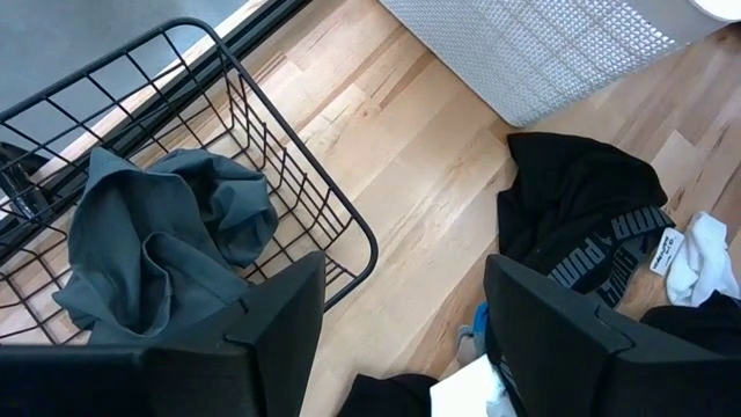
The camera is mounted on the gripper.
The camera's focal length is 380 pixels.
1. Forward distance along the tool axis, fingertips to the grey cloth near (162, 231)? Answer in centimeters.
Estimated 13.5 cm.
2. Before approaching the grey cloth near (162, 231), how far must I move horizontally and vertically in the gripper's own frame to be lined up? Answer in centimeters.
It's 15.3 cm to the left and 4.3 cm down in the gripper's frame.
